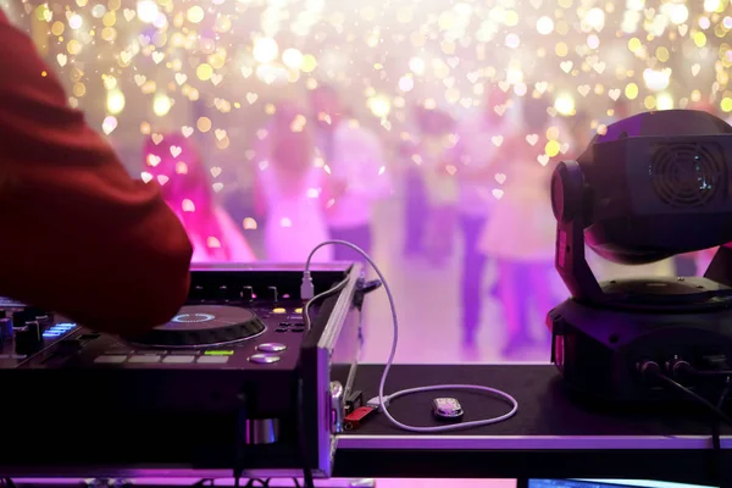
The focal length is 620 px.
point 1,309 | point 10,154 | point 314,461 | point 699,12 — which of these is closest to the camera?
point 10,154

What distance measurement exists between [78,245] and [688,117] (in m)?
1.00

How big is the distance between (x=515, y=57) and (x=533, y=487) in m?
0.98

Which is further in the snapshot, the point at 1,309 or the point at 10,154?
the point at 1,309

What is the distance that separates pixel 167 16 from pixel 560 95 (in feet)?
3.26

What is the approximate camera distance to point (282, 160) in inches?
60.8

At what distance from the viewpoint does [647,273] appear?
157cm

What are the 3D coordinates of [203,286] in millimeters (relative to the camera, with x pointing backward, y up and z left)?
(-1215, -83, 321)

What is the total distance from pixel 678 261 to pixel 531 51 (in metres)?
0.64

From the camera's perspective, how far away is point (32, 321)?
0.91m

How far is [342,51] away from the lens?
1516 mm

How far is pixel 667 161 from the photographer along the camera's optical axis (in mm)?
992

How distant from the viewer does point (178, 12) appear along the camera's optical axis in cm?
153

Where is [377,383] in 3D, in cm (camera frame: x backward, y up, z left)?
(-120, -27, -2)

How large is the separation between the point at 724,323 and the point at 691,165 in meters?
0.26

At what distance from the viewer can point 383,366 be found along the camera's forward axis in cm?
131

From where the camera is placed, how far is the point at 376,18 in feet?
4.96

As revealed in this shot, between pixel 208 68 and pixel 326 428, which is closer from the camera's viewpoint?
pixel 326 428

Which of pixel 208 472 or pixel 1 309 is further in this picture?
pixel 1 309

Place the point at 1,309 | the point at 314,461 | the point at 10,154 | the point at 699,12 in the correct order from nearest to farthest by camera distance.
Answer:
the point at 10,154 < the point at 314,461 < the point at 1,309 < the point at 699,12

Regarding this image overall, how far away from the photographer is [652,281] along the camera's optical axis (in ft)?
3.72

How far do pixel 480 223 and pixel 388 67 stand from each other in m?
0.45

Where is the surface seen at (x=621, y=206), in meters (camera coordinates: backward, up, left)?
(-1.00, 0.06, -0.42)
